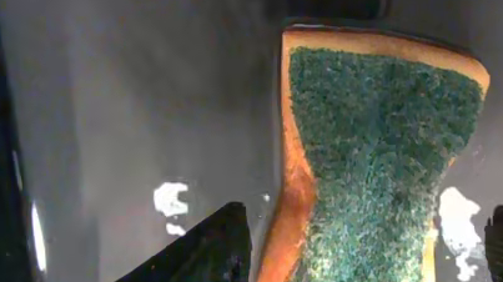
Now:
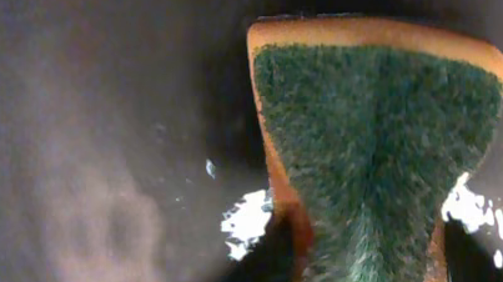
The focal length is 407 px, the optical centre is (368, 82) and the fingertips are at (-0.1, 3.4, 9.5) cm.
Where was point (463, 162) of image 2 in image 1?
[451, 149]
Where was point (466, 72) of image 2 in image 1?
[454, 79]
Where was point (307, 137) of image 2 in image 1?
[324, 121]
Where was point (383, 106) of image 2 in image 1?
[387, 105]
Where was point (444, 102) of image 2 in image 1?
[437, 102]
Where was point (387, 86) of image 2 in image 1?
[391, 88]
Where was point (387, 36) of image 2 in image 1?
[393, 49]
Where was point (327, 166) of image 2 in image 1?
[336, 146]
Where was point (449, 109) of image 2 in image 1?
[441, 106]
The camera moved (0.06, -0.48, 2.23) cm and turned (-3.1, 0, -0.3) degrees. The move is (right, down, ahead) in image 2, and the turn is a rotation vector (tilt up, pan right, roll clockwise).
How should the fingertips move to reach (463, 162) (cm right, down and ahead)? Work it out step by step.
Match in image 1: (451, 149)
Lens distortion: small
Corrected for the turn = (451, 149) rotated by (3.1, 0, 0.3) degrees = (450, 127)
Parallax in y = 127 − 162 = -35 px
Pixels from centre = 127 − 82 = 45 px
Depth = (focal length × move down − pixels from centre × move ahead) / parallax = (407 × (-0.48) − 45 × 2.23) / (-35) = (-195.36 − 100.35) / (-35) = -295.71 / (-35) = 8.4 cm
Right of the camera = (x − centre x) × depth / focal length = (463 − 368) × 8.4 / 407 = 2.0 cm
Down from the camera = (y − centre y) × depth / focal length = (162 − 82) × 8.4 / 407 = 1.7 cm
Offset = (right, down, depth) − fingertips = (2.0, 1.7, 8.4) − (-0.1, 3.4, 9.5) = (2.1, -1.7, -1.1) cm
Between the fingers? no
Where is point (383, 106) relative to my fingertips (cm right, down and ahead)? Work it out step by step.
Match in image 1: (387, 105)
Lens distortion: small
Corrected for the turn = (387, 105) rotated by (3.1, 0, 0.3) degrees = (387, 83)
Parallax in y = 83 − 106 = -23 px
Pixels from centre = 83 − 82 = 1 px
Depth = (focal length × move down − pixels from centre × move ahead) / parallax = (407 × (-0.48) − 1 × 2.23) / (-23) = (-195.36 − 2.23) / (-23) = -197.59 / (-23) = 8.6 cm
Right of the camera = (x − centre x) × depth / focal length = (383 − 368) × 8.6 / 407 = 0.3 cm
Down from the camera = (y − centre y) × depth / focal length = (106 − 82) × 8.6 / 407 = 0.5 cm
Offset = (right, down, depth) − fingertips = (0.3, 0.5, 8.6) − (-0.1, 3.4, 9.5) = (0.4, -2.9, -0.9) cm
Between the fingers? no
